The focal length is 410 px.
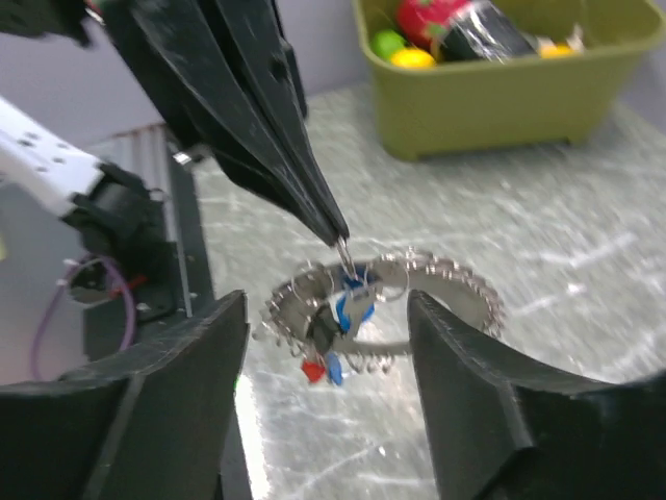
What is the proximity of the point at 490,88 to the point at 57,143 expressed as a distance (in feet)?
1.631

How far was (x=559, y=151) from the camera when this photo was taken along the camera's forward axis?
0.619m

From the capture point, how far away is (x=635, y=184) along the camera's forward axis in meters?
0.571

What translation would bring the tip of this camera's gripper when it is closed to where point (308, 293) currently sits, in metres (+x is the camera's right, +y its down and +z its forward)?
(-0.011, 0.005, 0.063)

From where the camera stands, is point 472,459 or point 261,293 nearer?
point 472,459

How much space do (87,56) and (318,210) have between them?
2.073 ft

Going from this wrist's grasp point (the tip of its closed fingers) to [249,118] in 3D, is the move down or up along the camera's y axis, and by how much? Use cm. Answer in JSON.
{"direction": "up", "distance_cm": 7.4}

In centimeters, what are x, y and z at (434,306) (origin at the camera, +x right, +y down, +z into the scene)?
(2.8, 1.8, 12.2)

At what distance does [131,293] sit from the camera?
0.525 metres

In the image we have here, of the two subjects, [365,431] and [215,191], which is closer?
[365,431]

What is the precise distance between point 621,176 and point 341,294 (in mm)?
561

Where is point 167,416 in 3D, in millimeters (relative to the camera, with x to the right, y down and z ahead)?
(-36, 34, 83)

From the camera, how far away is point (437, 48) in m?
0.552

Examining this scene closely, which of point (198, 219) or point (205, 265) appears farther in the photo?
point (198, 219)

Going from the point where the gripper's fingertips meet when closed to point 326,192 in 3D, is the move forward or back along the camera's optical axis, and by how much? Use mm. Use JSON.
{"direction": "forward", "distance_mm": 39}

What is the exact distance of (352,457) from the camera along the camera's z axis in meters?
0.403

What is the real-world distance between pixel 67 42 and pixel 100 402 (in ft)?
2.377

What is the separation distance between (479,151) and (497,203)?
0.108m

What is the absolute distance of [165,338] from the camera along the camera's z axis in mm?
97

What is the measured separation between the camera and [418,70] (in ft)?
1.595

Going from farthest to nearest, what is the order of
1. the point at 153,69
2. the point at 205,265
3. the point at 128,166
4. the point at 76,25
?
the point at 128,166 → the point at 205,265 → the point at 76,25 → the point at 153,69

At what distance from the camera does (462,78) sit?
0.494 meters

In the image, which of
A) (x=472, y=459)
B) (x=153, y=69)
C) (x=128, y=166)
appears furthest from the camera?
(x=128, y=166)

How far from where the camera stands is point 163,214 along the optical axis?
0.614 m

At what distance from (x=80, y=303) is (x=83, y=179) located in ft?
0.617

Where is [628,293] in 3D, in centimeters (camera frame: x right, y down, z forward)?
(34.0, 5.3, 47.9)

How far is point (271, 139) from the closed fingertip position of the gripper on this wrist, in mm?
76
